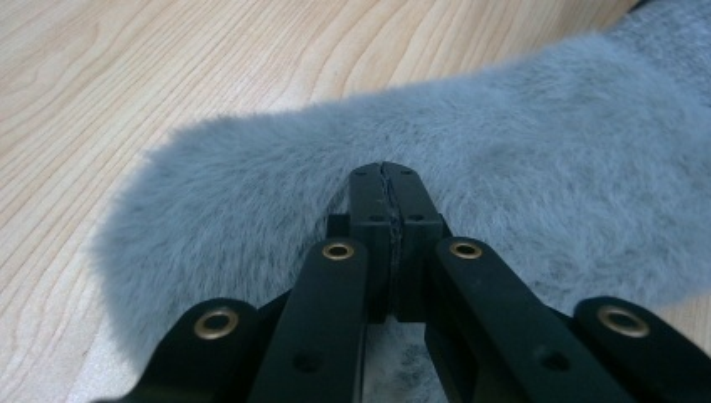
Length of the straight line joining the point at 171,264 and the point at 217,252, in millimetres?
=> ~15 millimetres
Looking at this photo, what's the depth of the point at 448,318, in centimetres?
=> ~7.3 centimetres
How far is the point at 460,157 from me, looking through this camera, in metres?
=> ~0.152 metres
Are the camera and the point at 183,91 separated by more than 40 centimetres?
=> no
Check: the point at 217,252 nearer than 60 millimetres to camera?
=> no
